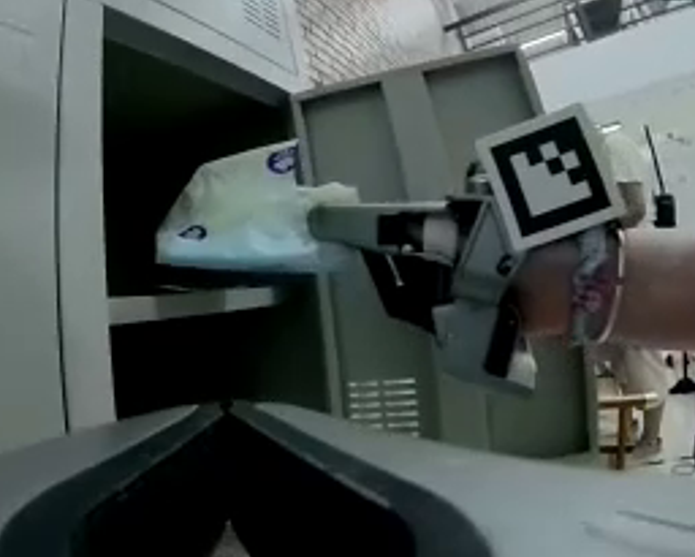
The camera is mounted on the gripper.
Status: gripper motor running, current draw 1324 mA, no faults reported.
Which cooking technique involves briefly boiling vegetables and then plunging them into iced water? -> Blanching
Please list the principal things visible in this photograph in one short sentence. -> The photograph shows an open metal locker, a pale plastic package with dark blue markings, a hand-held gripper, a black-and-white square marker and a person's arm.
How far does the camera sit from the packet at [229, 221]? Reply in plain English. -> Its depth is about 12.1 inches.
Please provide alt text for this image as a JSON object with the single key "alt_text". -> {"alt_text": "A gripper with a black-and-white square marker holds a pale plastic package at an open grey locker."}
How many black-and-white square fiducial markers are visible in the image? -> One marker
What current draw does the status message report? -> 1324 mA
